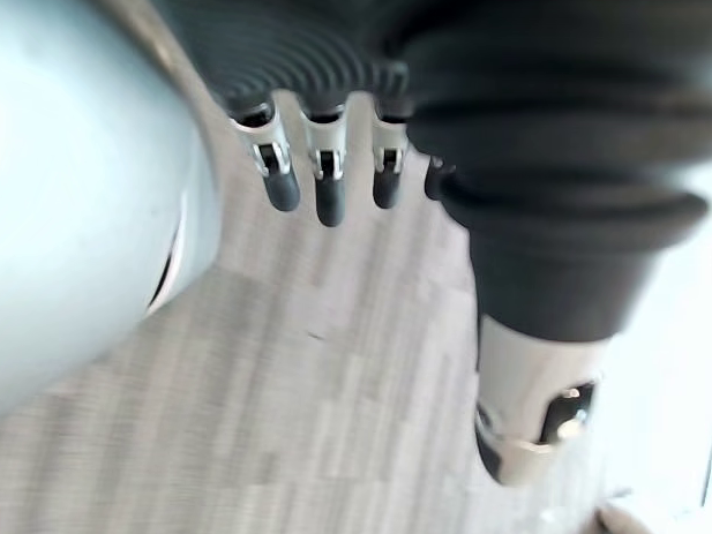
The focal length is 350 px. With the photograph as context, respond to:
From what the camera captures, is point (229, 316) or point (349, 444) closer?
point (229, 316)

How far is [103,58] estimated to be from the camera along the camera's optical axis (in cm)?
18.4

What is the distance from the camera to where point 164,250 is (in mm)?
229

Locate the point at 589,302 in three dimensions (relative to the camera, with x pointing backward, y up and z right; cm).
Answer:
(-6.3, -0.7, 4.3)

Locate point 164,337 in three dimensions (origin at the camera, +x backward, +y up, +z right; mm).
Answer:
(-528, -105, -286)

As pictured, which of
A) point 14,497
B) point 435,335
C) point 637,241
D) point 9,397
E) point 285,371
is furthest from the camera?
point 435,335

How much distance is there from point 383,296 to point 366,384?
0.645ft

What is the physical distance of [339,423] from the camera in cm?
73.0

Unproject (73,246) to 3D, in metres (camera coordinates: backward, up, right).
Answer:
(-0.159, 0.009, -0.125)

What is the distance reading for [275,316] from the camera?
0.631 metres

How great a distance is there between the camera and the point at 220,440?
58.9cm

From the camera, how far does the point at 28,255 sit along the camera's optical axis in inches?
5.56

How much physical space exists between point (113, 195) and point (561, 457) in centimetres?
153.0

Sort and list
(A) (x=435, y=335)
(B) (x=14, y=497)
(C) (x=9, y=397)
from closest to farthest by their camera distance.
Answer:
(C) (x=9, y=397) < (B) (x=14, y=497) < (A) (x=435, y=335)

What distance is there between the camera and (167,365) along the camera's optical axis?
53.4cm

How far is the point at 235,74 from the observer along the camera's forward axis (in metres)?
0.079

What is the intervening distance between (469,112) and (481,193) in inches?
0.55

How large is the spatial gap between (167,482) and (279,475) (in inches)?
7.77

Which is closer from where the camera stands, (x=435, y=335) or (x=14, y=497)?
(x=14, y=497)

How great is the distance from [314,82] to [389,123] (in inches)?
2.83

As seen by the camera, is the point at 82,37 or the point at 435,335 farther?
the point at 435,335

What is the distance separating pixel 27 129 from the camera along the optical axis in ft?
0.456

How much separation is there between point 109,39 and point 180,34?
0.188 metres
